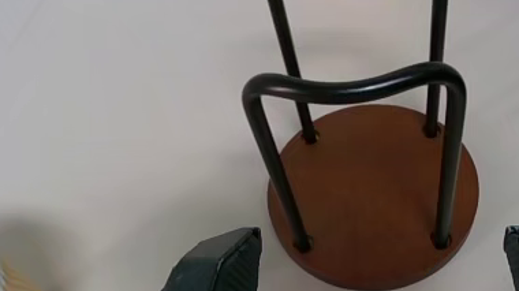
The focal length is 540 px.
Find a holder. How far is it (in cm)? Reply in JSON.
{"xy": [359, 168], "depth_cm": 27.4}
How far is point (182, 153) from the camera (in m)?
0.302
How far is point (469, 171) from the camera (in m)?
0.268
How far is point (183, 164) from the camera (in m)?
0.298
